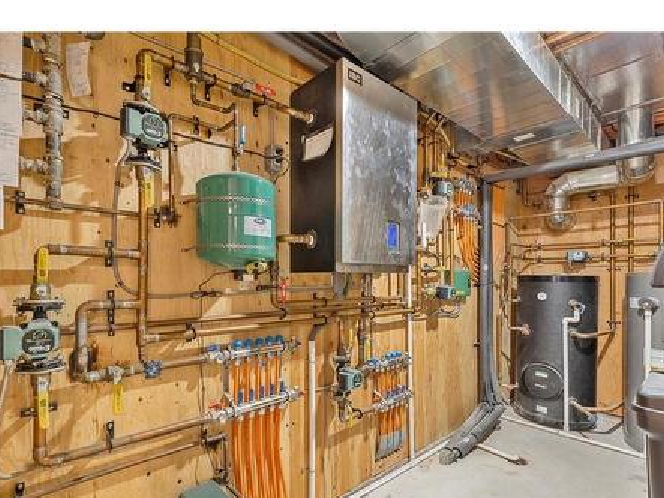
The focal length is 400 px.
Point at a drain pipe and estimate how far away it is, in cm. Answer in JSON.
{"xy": [484, 350], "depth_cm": 285.4}
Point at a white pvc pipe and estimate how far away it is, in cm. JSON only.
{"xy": [409, 368], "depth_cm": 227.3}
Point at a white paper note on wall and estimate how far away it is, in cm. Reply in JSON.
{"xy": [2, 105], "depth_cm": 115.9}
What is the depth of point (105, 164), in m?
1.336
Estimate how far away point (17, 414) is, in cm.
121.0
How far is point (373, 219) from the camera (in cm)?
161.0
